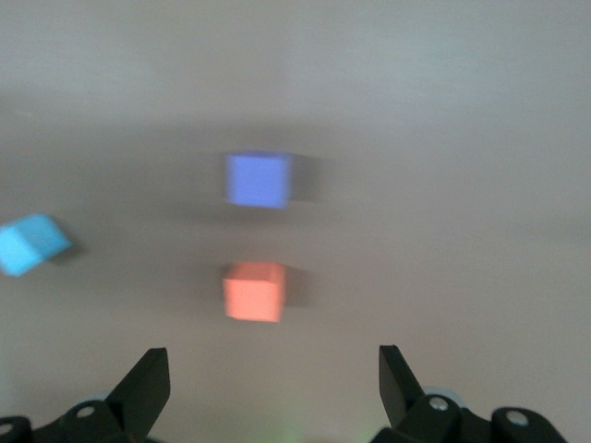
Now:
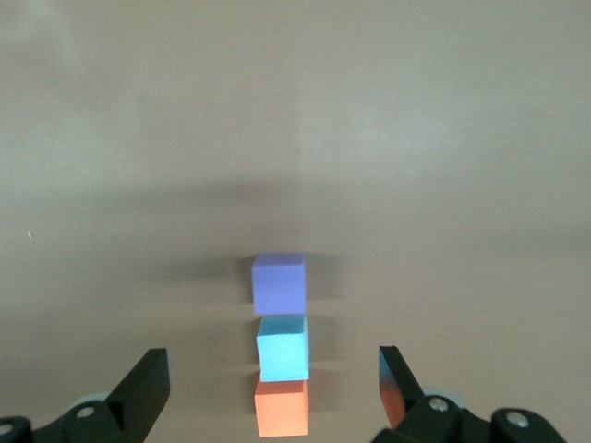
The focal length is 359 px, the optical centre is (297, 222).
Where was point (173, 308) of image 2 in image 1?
[163, 197]
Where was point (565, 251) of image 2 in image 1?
[551, 174]
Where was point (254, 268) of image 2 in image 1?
[232, 158]
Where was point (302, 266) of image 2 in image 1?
[285, 162]
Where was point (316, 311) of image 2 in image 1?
[296, 211]
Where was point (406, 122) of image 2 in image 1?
[405, 20]
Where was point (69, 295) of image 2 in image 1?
[69, 177]
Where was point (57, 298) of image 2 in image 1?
[58, 178]
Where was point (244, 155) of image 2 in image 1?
[235, 46]
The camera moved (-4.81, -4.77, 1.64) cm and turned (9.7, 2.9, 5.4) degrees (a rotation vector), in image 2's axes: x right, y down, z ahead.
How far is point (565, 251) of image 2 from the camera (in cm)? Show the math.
Same point in image 1: (551, 174)
Lens distortion: small
With the camera's turn undone = (551, 174) rotated by (-9.7, -2.9, -5.4) degrees = (519, 214)
Disparity in x = 519 - 565 = -46 px
Pixels from centre = 519 - 297 = 222 px
Depth = (focal length * move right - pixels from centre * move ahead) / disparity = (359 * (-4.81) - 222 * 1.64) / (-46) = (-1726.79 - 364.08) / (-46) = -2090.87 / (-46) = 45.5 cm
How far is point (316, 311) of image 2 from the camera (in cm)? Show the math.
Same point in image 1: (296, 211)
Lens distortion: small
With the camera's turn undone = (296, 211) rotated by (-9.7, -2.9, -5.4) degrees = (280, 273)
Disparity in y = 273 - 311 = -38 px
Pixels from centre = 273 - 222 = 51 px
Depth = (focal length * move down - pixels from centre * move ahead) / disparity = (359 * (-4.77) - 51 * 1.64) / (-38) = (-1712.43 - 83.64) / (-38) = -1796.07 / (-38) = 47.3 cm
